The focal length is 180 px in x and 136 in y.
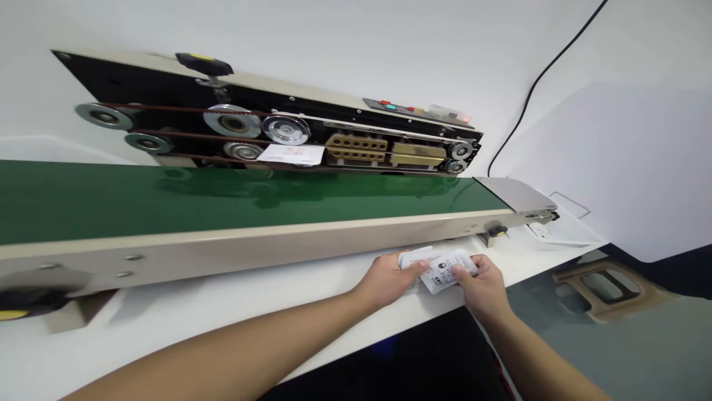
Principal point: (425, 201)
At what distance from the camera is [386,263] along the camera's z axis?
0.257 metres

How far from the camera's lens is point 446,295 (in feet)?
0.949

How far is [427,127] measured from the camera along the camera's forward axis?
35.8cm

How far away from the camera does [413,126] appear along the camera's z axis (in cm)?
35.7

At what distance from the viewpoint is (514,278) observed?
15.44 inches

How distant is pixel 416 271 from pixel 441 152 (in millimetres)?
283

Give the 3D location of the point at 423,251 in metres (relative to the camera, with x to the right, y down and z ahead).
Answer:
(-0.003, 0.109, 0.289)

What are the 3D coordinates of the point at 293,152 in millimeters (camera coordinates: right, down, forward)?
(-174, -83, 234)

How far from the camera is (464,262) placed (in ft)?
0.934

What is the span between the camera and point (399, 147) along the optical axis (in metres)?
0.318

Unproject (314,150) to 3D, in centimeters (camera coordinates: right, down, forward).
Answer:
(-16.0, -9.6, 25.6)

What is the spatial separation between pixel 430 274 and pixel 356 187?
0.262 meters

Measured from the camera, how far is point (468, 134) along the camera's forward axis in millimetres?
398

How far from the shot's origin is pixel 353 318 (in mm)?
209

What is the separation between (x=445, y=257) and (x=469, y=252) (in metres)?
0.140
